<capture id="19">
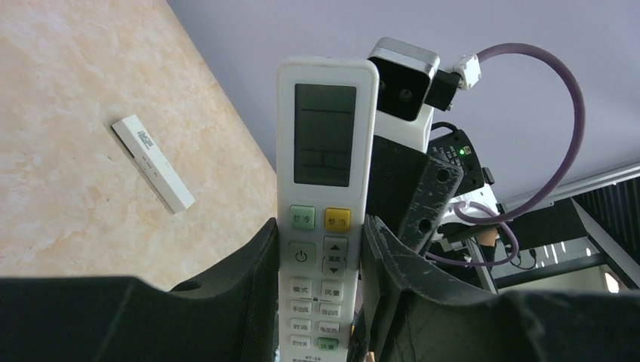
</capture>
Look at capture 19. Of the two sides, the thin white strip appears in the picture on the left.
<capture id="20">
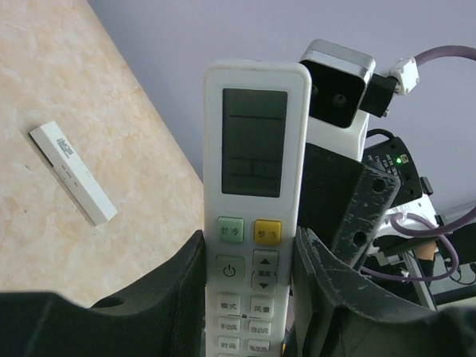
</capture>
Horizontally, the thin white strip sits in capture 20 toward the left.
